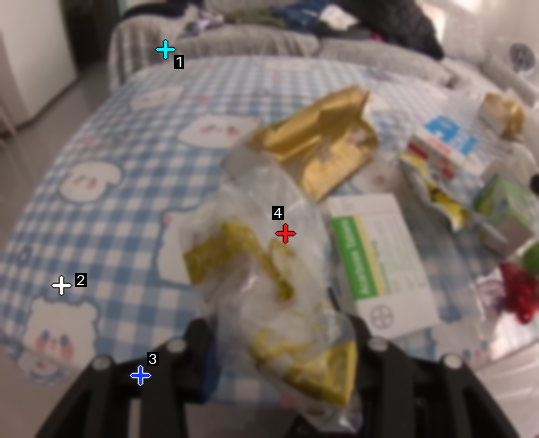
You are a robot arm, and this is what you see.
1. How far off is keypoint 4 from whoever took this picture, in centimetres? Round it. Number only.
10
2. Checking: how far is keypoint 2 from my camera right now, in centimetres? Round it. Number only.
17
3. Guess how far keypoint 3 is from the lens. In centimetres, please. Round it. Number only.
6
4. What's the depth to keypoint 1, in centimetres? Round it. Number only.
85
